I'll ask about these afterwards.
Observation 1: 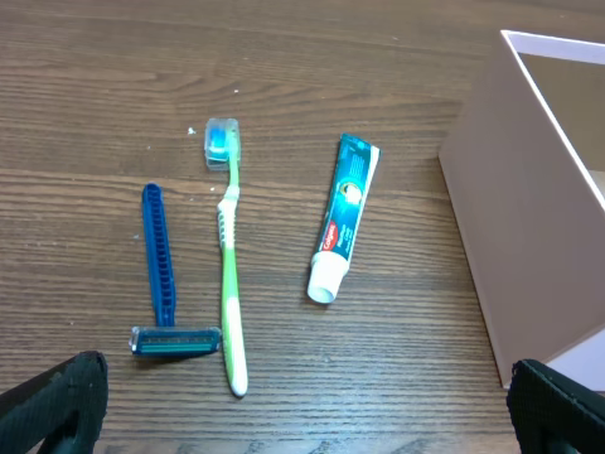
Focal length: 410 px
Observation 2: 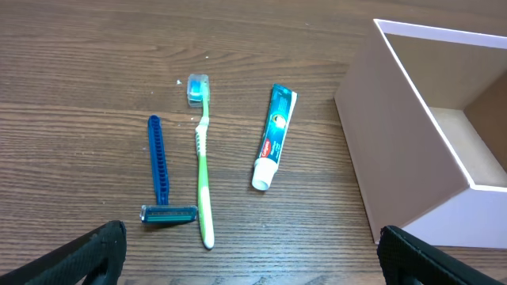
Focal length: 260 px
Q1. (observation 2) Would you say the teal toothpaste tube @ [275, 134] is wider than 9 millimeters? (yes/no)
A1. yes

